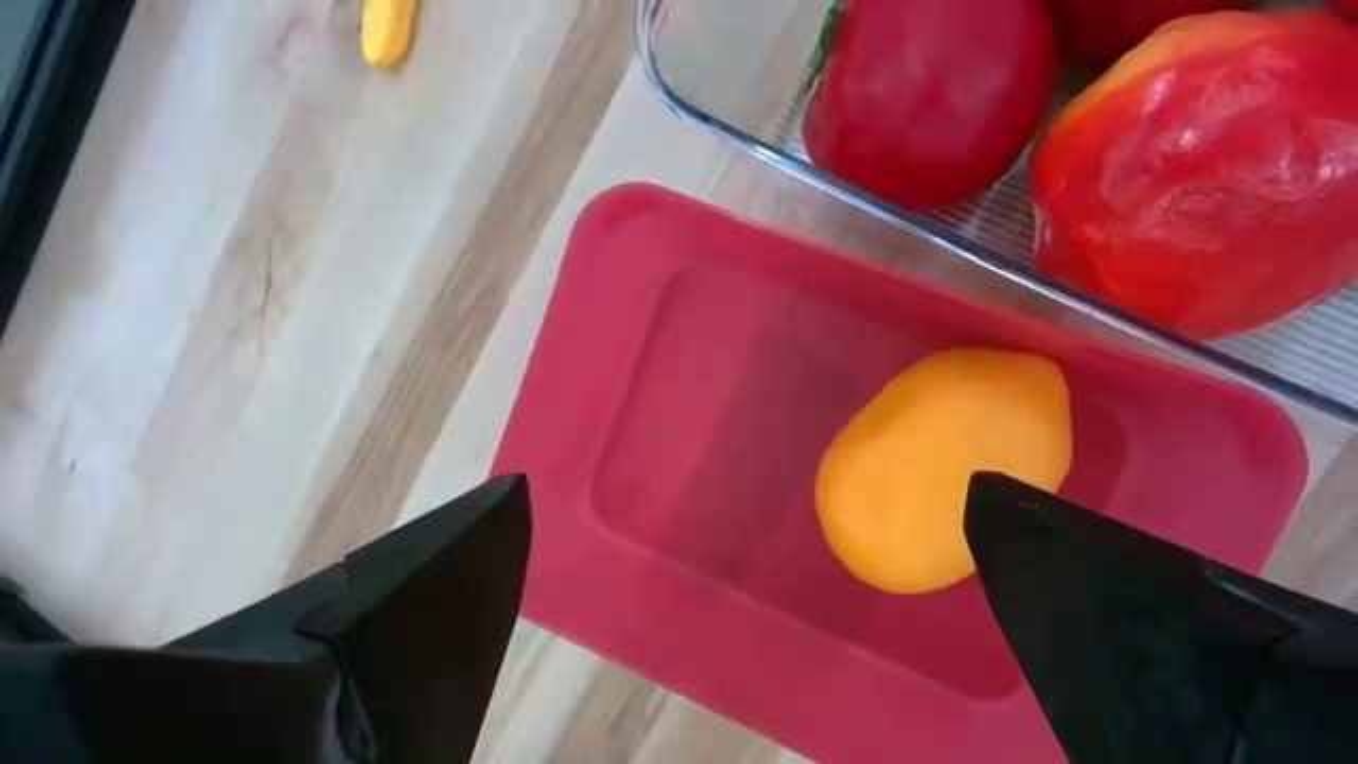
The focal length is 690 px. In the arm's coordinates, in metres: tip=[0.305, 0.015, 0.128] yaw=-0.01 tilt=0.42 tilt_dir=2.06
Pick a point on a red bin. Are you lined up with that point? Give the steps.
Red bin: at (635, 425)
Where the gripper would land: (797, 450)
Offset right in the picture: about -0.059 m
Offset up in the picture: about 0.008 m
Picture right, in the arm's axes = (cos(yaw), sin(yaw)) = (cos(-0.01), sin(-0.01)) = (1.000, -0.010)
Picture up, in the arm's axes = (-sin(yaw), cos(yaw)) = (0.010, 1.000)
Move = offset right * picture right + offset up * picture up = -0.059 * (1.000, -0.010) + 0.008 * (0.010, 1.000) = (-0.059, 0.009) m
Target = tip + move = (0.305, 0.015) + (-0.059, 0.009) = (0.246, 0.024) m
Distance to move = sqrt((-0.059)^2 + 0.009^2) = 0.060 m
Lined up (within 0.02 m)? 0.060 >= 0.02, so no
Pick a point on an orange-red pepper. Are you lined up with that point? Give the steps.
Orange-red pepper: at (1219, 158)
Where the gripper would land: (797, 450)
Offset right in the picture: about 0.095 m
Offset up in the picture: about 0.069 m
Picture right, in the arm's axes = (cos(yaw), sin(yaw)) = (cos(-0.01), sin(-0.01)) = (1.000, -0.010)
Picture up, in the arm's axes = (-sin(yaw), cos(yaw)) = (0.010, 1.000)
Move = offset right * picture right + offset up * picture up = 0.095 * (1.000, -0.010) + 0.069 * (0.010, 1.000) = (0.096, 0.068) m
Target = tip + move = (0.305, 0.015) + (0.096, 0.068) = (0.401, 0.083) m
Distance to move = sqrt(0.096^2 + 0.068^2) = 0.118 m
Lined up (within 0.02 m)? 0.118 >= 0.02, so no
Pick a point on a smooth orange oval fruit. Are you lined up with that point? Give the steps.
Smooth orange oval fruit: at (947, 467)
Where the gripper would land: (797, 450)
Offset right in the picture: about 0.043 m
Offset up in the picture: about -0.001 m
Picture right, in the arm's axes = (cos(yaw), sin(yaw)) = (cos(-0.01), sin(-0.01)) = (1.000, -0.010)
Picture up, in the arm's axes = (-sin(yaw), cos(yaw)) = (0.010, 1.000)
Move = offset right * picture right + offset up * picture up = 0.043 * (1.000, -0.010) + (-0.001) * (0.010, 1.000) = (0.043, -0.001) m
Target = tip + move = (0.305, 0.015) + (0.043, -0.001) = (0.348, 0.014) m
Distance to move = sqrt(0.043^2 + (-0.001)^2) = 0.043 m
Lined up (within 0.02 m)? 0.043 >= 0.02, so no
